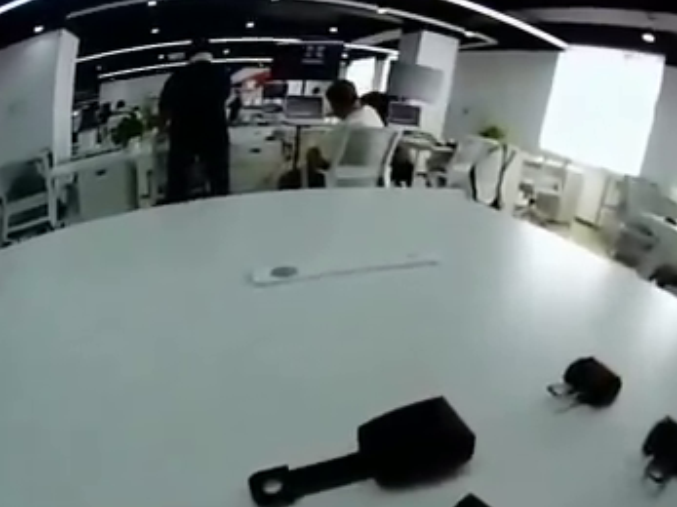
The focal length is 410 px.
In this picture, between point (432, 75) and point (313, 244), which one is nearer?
point (313, 244)

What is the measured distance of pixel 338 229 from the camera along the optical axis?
0.807 meters

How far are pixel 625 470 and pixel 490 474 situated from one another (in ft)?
0.417

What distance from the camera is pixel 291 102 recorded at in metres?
3.427

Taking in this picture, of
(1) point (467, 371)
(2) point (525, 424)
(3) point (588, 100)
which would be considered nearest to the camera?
(2) point (525, 424)

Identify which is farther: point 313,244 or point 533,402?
point 313,244

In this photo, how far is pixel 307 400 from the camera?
1.111 feet

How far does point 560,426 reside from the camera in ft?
0.995

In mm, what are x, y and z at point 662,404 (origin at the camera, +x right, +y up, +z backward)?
(348, -148, -324)

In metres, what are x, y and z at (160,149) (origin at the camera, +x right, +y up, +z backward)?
(-1.320, 0.822, -2.806)

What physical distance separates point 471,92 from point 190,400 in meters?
6.785

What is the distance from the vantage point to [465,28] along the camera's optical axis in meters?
5.473

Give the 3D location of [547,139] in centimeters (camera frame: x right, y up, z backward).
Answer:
(268.8, 170.4, -501.2)

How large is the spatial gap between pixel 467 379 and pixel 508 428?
0.073m

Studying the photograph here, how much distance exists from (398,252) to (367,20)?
6.434 m

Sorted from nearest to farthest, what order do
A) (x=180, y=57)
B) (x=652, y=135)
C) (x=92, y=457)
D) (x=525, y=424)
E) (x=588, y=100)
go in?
(x=92, y=457) < (x=525, y=424) < (x=652, y=135) < (x=588, y=100) < (x=180, y=57)

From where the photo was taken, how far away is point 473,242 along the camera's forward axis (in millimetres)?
783

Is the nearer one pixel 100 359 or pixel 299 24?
pixel 100 359

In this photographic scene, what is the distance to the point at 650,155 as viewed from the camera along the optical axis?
145.60 inches

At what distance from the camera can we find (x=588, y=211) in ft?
14.194

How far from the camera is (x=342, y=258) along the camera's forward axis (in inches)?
26.04

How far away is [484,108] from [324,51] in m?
3.056

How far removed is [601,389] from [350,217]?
654mm
